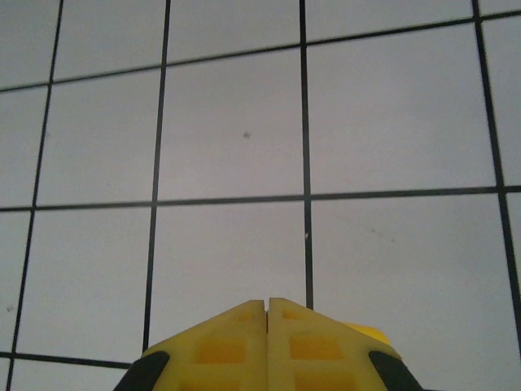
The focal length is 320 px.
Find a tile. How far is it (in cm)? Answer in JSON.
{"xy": [411, 268], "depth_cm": 16.8}
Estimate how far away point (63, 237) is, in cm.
22.2
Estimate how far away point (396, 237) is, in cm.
17.2
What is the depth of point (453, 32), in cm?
18.5
